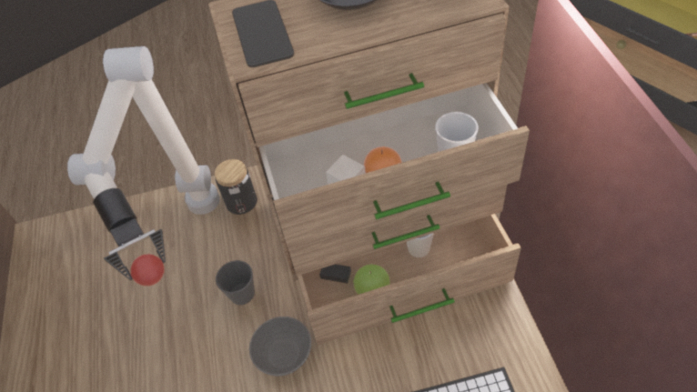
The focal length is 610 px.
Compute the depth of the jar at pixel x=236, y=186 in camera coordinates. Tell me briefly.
Roughly 1.41 m from the viewpoint.
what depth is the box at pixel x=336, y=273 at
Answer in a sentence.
It's roughly 1.33 m from the lens.
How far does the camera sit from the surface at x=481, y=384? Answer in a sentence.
The surface at x=481, y=384 sits about 1.17 m away.
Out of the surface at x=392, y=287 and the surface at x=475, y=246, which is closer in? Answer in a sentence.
That would be the surface at x=392, y=287.
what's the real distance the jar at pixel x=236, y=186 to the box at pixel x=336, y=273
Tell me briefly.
Looks like 0.31 m.
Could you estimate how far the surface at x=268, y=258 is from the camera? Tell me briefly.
Approximately 1.41 m.
